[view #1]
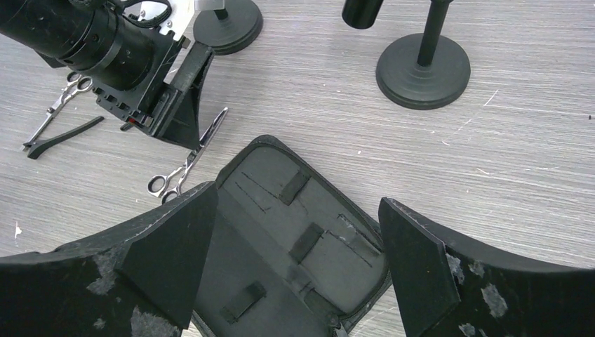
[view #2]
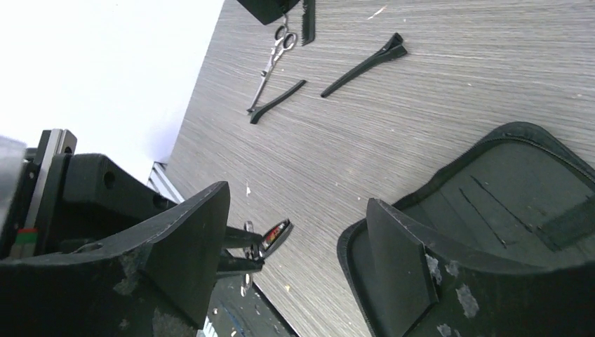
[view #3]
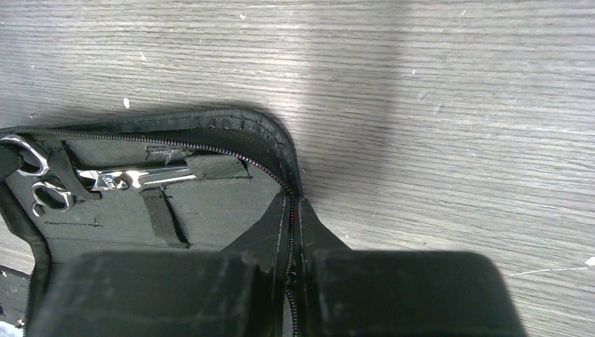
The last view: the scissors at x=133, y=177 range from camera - 16.8cm.
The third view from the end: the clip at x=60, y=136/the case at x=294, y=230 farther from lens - The clip.
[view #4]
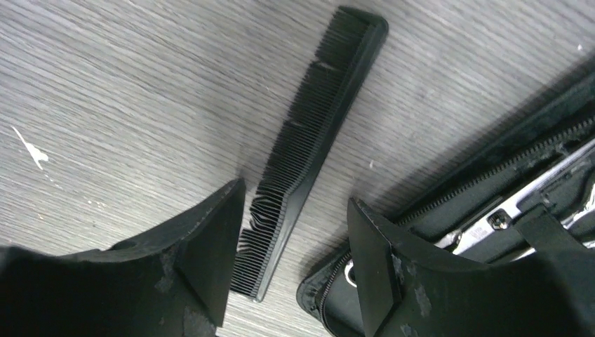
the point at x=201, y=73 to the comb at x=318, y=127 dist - 5.4cm.
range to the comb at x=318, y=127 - 13.3cm.
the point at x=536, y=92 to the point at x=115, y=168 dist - 19.2cm.
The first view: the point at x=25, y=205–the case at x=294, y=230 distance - 37.4cm.
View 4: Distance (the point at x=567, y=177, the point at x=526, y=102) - 3.7cm.
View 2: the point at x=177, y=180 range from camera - 64.8cm.
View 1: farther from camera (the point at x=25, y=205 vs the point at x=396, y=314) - The point at x=25, y=205.
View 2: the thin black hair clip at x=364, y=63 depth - 33.5cm.
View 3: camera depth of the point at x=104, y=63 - 15.2cm.
